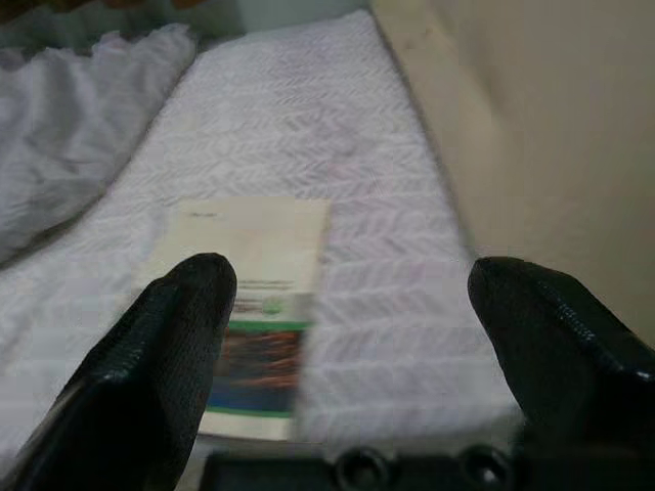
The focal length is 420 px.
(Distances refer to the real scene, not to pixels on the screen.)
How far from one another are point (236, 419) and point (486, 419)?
20.6 cm

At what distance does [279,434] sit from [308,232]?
22.0cm

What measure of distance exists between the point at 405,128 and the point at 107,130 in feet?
1.60

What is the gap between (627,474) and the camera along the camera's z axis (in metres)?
0.05

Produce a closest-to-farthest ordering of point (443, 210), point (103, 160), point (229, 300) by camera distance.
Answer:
1. point (229, 300)
2. point (443, 210)
3. point (103, 160)

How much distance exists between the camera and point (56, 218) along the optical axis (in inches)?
20.78

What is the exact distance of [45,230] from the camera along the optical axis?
1.715 feet

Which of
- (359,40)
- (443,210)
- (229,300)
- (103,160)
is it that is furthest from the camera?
(359,40)

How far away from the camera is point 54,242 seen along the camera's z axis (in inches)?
20.70

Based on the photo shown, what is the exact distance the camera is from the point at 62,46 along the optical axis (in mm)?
1006

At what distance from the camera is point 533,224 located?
10.16 inches

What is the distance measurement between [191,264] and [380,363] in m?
0.30

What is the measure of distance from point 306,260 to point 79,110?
588 mm

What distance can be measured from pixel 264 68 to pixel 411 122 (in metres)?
0.38

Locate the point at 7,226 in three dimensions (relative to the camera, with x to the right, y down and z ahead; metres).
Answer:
(-0.382, -0.019, 0.494)

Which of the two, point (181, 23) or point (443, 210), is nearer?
point (443, 210)

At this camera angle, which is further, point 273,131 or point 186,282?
point 273,131

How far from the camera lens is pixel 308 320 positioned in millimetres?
396

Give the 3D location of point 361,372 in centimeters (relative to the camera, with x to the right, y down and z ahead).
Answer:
(2.9, 11.3, 35.9)

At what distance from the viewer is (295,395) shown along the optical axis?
348mm

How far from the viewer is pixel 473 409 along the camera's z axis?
341mm

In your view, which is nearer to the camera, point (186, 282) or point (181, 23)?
point (186, 282)

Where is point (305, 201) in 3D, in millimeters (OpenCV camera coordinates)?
(-29, -52, 522)
